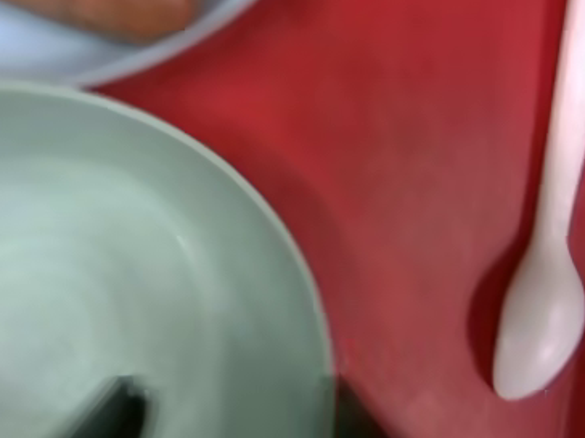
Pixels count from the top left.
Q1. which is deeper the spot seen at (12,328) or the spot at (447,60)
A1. the spot at (447,60)

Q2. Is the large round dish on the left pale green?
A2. Yes, it's pale grey-green.

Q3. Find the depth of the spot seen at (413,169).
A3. 6.5in

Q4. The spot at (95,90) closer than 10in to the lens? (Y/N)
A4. Y

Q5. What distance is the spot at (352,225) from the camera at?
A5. 6.3in

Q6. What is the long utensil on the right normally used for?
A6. Scooping, stirring or eating food

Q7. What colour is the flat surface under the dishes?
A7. The surface is red.

